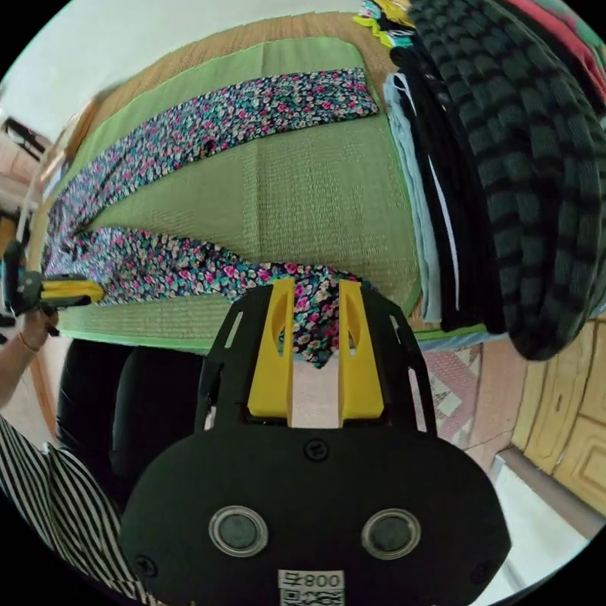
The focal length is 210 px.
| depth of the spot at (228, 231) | 266 mm. |
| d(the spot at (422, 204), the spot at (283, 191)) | 176 mm. |
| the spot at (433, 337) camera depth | 226 mm. |
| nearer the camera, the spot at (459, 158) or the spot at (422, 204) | The spot at (459, 158). |
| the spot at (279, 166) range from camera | 257 mm. |
